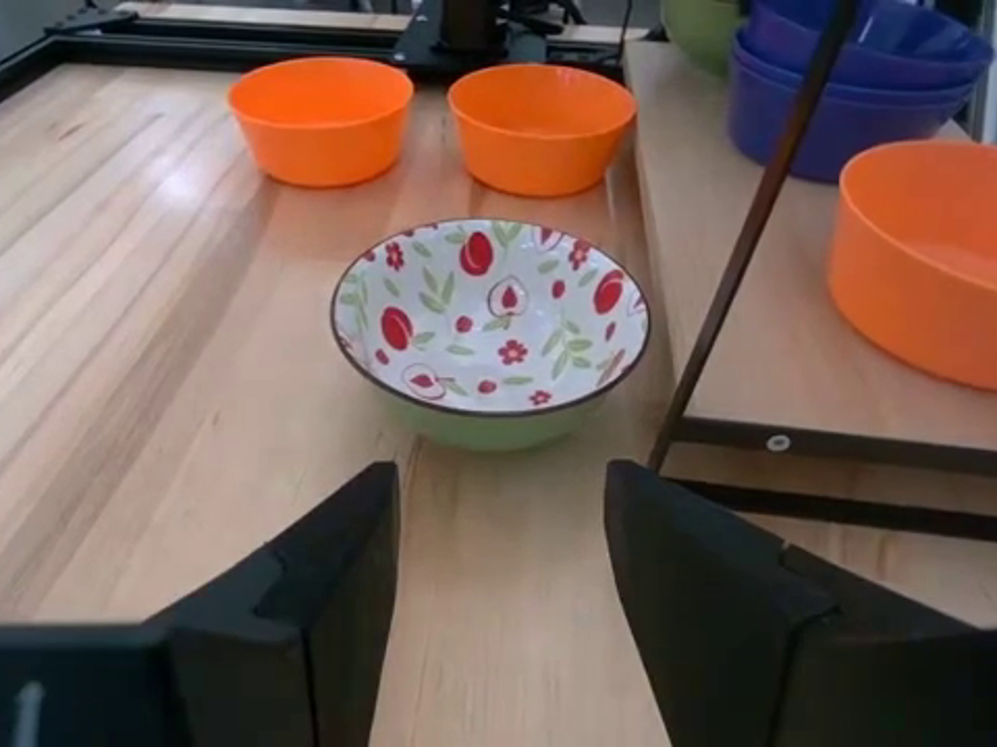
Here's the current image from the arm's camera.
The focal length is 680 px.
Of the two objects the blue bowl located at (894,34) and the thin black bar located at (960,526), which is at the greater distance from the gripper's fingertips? the blue bowl
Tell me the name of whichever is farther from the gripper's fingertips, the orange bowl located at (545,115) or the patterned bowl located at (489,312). the orange bowl
